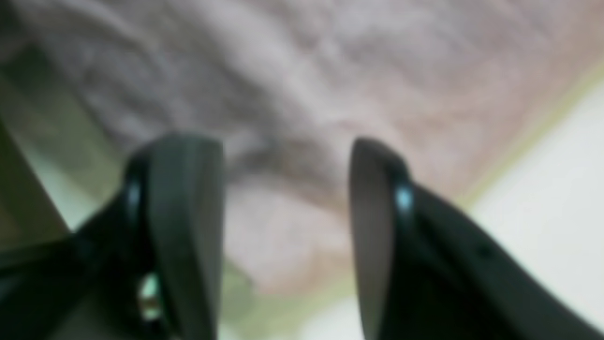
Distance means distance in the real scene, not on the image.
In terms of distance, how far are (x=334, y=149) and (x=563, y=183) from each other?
85 mm

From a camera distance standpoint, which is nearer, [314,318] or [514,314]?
[514,314]

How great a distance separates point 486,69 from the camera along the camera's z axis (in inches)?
6.78

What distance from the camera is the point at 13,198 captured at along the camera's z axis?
3.299ft

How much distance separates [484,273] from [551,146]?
0.130 meters

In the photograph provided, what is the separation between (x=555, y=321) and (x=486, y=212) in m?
0.128

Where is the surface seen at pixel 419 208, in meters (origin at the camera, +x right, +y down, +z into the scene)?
(0.020, 0.007, 0.089)

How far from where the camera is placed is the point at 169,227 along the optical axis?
8.5cm

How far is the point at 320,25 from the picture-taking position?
0.167 meters

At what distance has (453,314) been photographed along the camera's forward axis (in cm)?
7.5

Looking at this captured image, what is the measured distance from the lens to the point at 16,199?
100.5 centimetres

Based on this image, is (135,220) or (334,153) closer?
(135,220)

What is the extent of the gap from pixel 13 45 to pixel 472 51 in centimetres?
17.3

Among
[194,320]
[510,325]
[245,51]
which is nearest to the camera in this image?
[510,325]

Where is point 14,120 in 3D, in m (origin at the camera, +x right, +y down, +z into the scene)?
(-0.116, -0.020, 0.205)

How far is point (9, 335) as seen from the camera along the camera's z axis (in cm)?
6.1

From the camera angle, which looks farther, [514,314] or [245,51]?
[245,51]

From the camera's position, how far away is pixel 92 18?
0.165 meters

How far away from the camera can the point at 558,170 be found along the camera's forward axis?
18.5cm

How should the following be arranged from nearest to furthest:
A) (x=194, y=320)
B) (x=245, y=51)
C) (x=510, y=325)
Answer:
(x=510, y=325)
(x=194, y=320)
(x=245, y=51)

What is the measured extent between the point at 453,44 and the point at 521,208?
0.064 metres

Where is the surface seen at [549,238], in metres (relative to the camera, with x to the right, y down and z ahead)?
(0.088, 0.025, 0.185)

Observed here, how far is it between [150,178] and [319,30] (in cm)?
9.7
